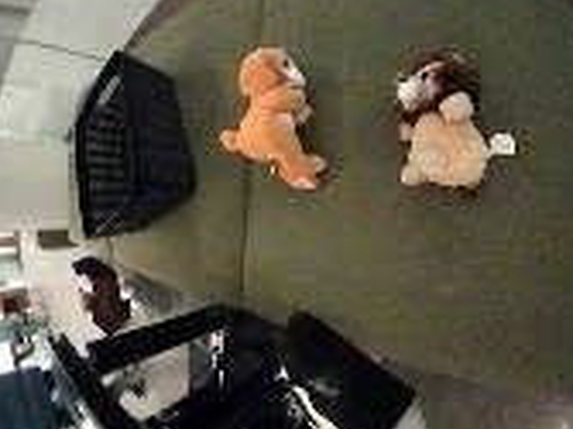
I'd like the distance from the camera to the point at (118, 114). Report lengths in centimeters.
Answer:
63 centimetres.
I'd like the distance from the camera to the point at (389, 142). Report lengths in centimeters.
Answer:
33 centimetres.
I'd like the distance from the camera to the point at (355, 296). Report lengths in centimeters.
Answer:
35 centimetres.
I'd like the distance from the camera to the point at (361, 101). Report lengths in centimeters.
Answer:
35 centimetres.
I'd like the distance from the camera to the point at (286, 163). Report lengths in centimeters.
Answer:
34 centimetres.
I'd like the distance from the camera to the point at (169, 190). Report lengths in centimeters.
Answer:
44 centimetres.
